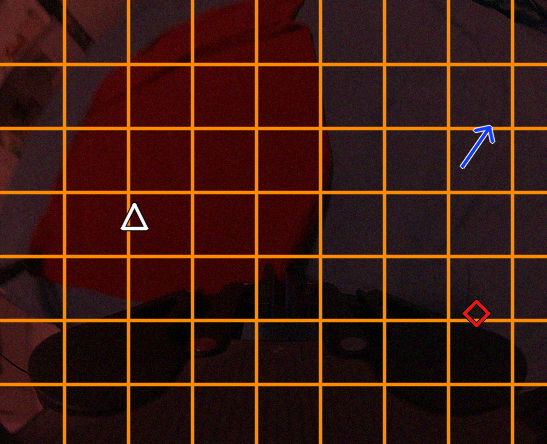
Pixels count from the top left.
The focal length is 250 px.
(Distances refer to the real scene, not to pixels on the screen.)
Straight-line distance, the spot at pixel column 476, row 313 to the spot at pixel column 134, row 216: 32.0 cm.
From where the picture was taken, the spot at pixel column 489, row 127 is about 17.2 cm away.
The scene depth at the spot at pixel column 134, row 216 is 23.4 cm.
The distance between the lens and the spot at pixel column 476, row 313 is 14.0 cm.
